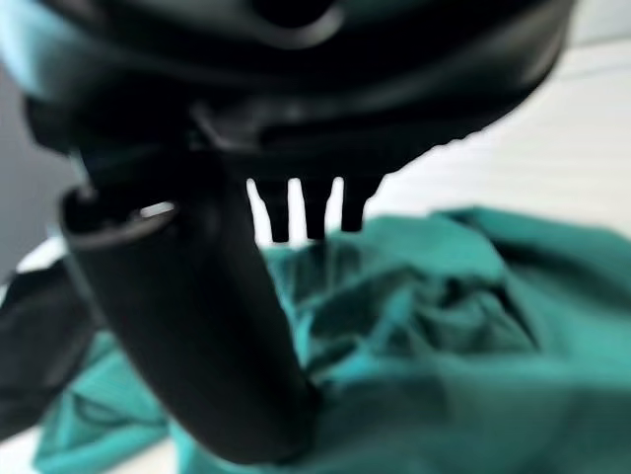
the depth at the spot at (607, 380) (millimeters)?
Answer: about 93 millimeters
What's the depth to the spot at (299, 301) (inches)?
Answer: about 5.2 inches
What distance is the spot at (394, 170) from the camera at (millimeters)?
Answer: about 80 millimeters
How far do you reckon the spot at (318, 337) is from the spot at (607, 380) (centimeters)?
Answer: about 9.5 centimeters
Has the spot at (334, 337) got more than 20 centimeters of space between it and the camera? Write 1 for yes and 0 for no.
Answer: 0
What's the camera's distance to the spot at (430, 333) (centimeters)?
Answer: about 11.2 centimeters
